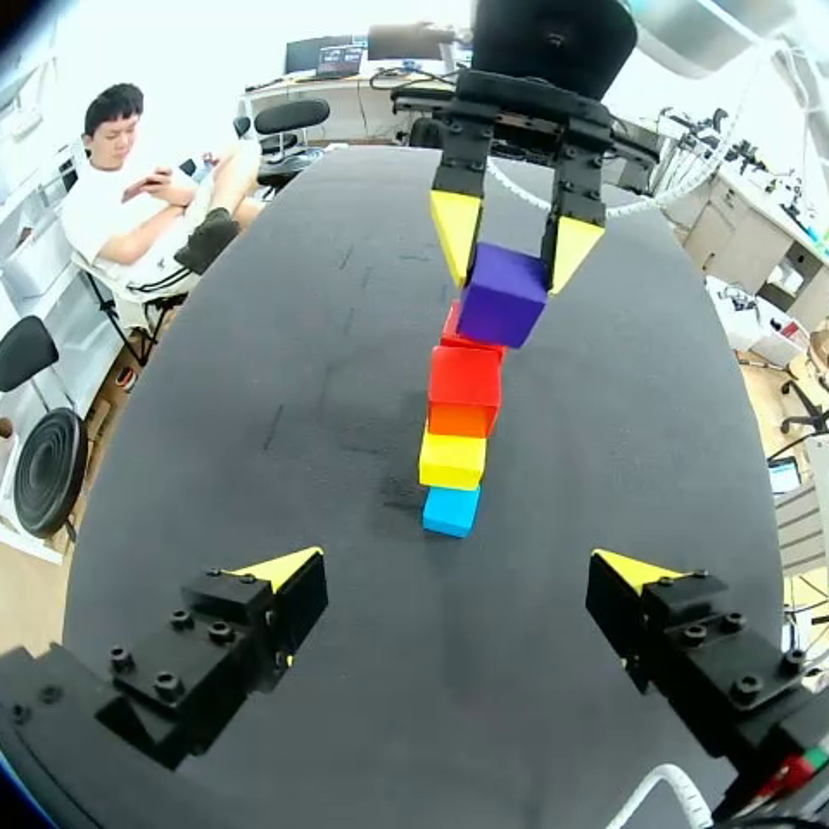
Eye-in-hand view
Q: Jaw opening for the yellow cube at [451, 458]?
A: 3.1 cm
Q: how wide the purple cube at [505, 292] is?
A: 3.1 cm
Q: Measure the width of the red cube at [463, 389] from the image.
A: 3.1 cm
